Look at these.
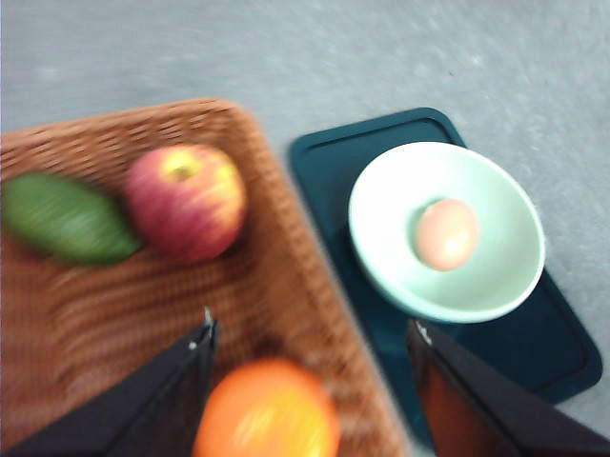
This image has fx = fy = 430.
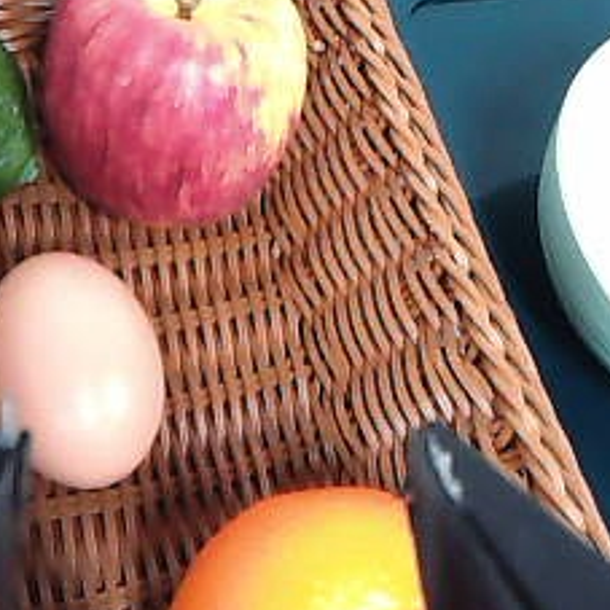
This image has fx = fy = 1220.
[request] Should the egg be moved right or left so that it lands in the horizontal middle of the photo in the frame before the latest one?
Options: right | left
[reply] left
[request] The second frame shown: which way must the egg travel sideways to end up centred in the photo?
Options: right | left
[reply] right
